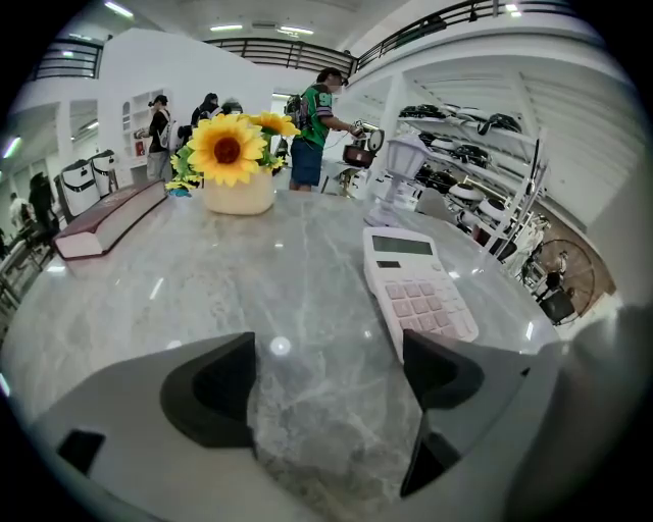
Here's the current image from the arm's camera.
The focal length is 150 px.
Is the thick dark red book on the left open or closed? Closed
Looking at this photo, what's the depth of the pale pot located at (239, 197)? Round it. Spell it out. twenty-one centimetres
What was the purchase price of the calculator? The price of the calculator cannot be determined from the photo.
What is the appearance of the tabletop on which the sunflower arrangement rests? Glossy grey, marble-patterned surface
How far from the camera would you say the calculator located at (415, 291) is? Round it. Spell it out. fourteen centimetres
